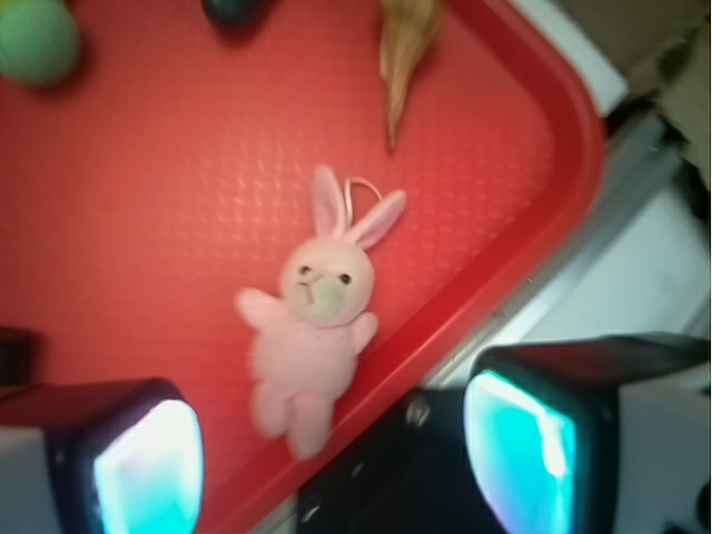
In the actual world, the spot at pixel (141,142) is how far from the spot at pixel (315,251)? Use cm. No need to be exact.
10 cm.
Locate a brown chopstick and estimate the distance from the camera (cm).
Brown chopstick not found.
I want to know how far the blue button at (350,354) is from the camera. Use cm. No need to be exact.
Not in the image.
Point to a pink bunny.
(318,318)
